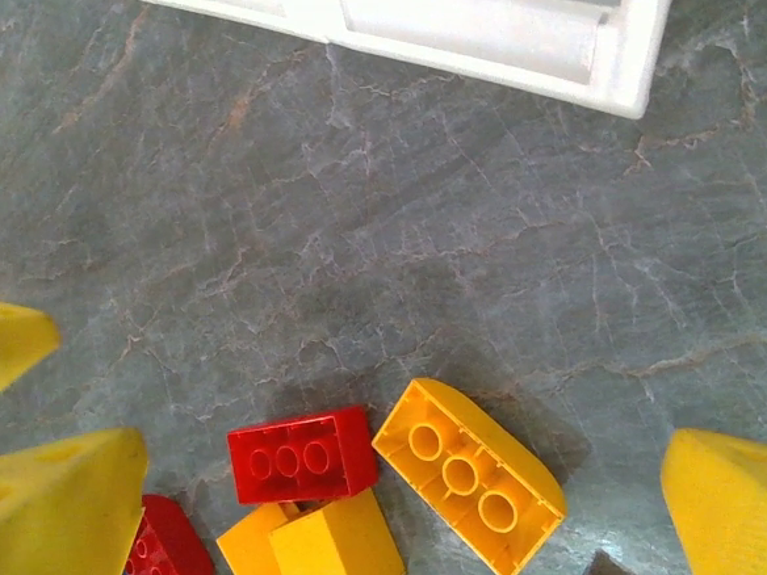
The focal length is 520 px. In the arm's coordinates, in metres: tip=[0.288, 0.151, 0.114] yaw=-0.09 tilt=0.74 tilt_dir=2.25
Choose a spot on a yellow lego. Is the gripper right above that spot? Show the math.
Yellow lego: at (487, 487)
Where the gripper would land: (559, 375)
Offset right in the image ≈ -0.019 m
Offset up in the image ≈ -0.036 m
Image right, in the arm's axes = (cos(yaw), sin(yaw)) = (cos(-0.09), sin(-0.09)) = (0.996, -0.090)
Image up, in the arm's axes = (-sin(yaw), cos(yaw)) = (0.090, 0.996)
Move = offset right * image right + offset up * image up = -0.019 * (0.996, -0.090) + (-0.036) * (0.090, 0.996) = (-0.022, -0.034) m
New position = tip + move = (0.288, 0.151) + (-0.022, -0.034) = (0.266, 0.117) m
Length of the move = sqrt((-0.022)^2 + (-0.034)^2) = 0.040 m
Lined up (within 0.02 m)? 0.040 >= 0.02, so no
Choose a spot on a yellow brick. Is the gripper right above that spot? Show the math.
Yellow brick: at (342, 541)
Where the gripper would land: (559, 375)
Offset right in the image ≈ -0.074 m
Offset up in the image ≈ -0.064 m
Image right, in the arm's axes = (cos(yaw), sin(yaw)) = (cos(-0.09), sin(-0.09)) = (0.996, -0.090)
Image up, in the arm's axes = (-sin(yaw), cos(yaw)) = (0.090, 0.996)
Move = offset right * image right + offset up * image up = -0.074 * (0.996, -0.090) + (-0.064) * (0.090, 0.996) = (-0.079, -0.057) m
New position = tip + move = (0.288, 0.151) + (-0.079, -0.057) = (0.209, 0.094) m
Length of the move = sqrt((-0.079)^2 + (-0.057)^2) = 0.097 m
Lined up (within 0.02 m)? 0.097 >= 0.02, so no
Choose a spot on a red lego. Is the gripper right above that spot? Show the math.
Red lego: at (307, 458)
Where the gripper would land: (559, 375)
Offset right in the image ≈ -0.095 m
Offset up in the image ≈ -0.039 m
Image right, in the arm's axes = (cos(yaw), sin(yaw)) = (cos(-0.09), sin(-0.09)) = (0.996, -0.090)
Image up, in the arm's axes = (-sin(yaw), cos(yaw)) = (0.090, 0.996)
Move = offset right * image right + offset up * image up = -0.095 * (0.996, -0.090) + (-0.039) * (0.090, 0.996) = (-0.098, -0.030) m
New position = tip + move = (0.288, 0.151) + (-0.098, -0.030) = (0.190, 0.121) m
Length of the move = sqrt((-0.098)^2 + (-0.030)^2) = 0.102 m
Lined up (within 0.02 m)? 0.102 >= 0.02, so no
